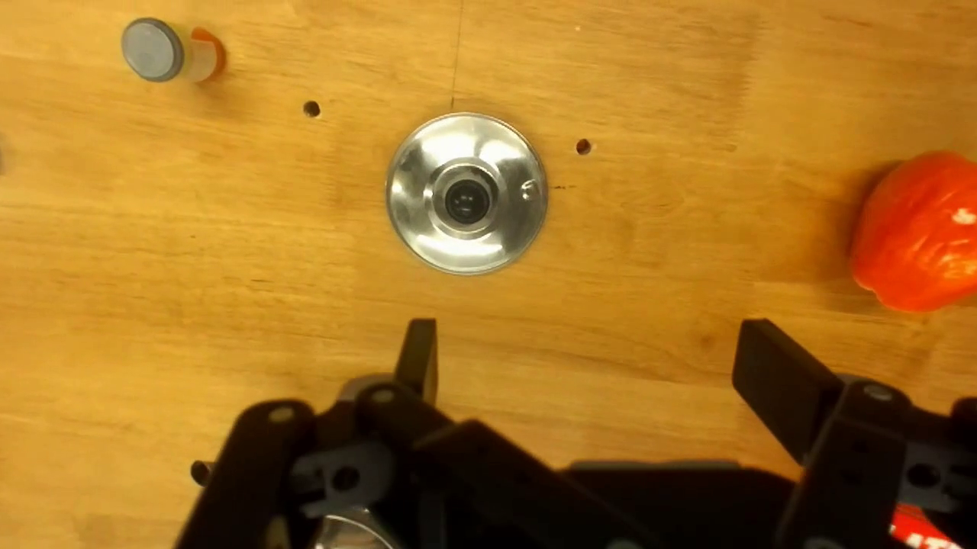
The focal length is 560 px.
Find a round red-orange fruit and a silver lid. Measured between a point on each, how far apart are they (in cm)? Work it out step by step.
Round red-orange fruit: pixel (920, 236), depth ~ 28.2 cm
Silver lid: pixel (467, 200), depth ~ 30.8 cm
Gap across the image ~ 23.0 cm
Depth gap = 30.8 - 28.2 = 2.6 cm
Total distance = sqrt(gap across the image**2 + depth gap**2) = sqrt(23.0**2 + 2.6**2) = 23.1 cm
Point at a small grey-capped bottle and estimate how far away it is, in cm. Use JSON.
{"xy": [164, 49], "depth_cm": 27.3}
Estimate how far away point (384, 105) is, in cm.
31.9
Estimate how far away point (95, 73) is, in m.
0.32
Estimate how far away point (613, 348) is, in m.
0.36
